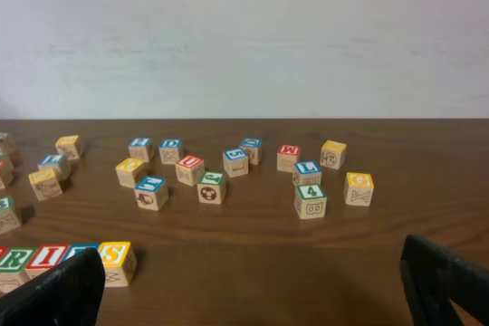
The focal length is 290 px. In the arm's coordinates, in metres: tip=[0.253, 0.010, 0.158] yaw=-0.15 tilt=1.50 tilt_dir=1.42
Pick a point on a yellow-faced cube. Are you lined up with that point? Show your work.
Yellow-faced cube: at (131, 168)
Where the gripper would land if lowered straight down: below the image
Gap right in the image: about -0.162 m
Gap up in the image: about 0.285 m
Image right, in the arm's axes = (cos(yaw), sin(yaw)) = (cos(-0.15), sin(-0.15)) = (0.989, -0.149)
Image up, in the arm's axes = (-sin(yaw), cos(yaw)) = (0.149, 0.989)
Move = gap right * image right + gap up * image up = -0.162 * (0.989, -0.149) + 0.285 * (0.149, 0.989) = (-0.118, 0.306) m
Goal = tip + move = (0.253, 0.010) + (-0.118, 0.306) = (0.135, 0.316) m
Length of the move = sqrt((-0.118)^2 + 0.306^2) = 0.328 m
Lined up (within 0.02 m)? 0.328 >= 0.02, so no
